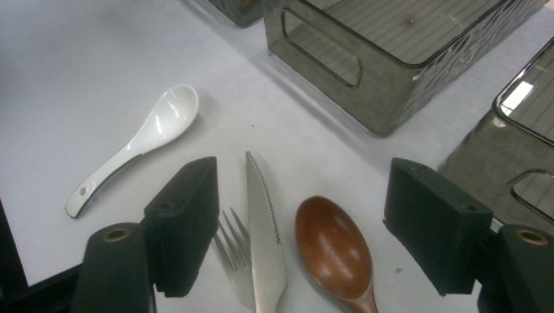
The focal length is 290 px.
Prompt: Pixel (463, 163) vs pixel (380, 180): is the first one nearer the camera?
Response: Yes

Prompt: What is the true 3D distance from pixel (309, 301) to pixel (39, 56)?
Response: 36.8cm

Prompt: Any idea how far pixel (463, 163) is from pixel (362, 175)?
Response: 6.4cm

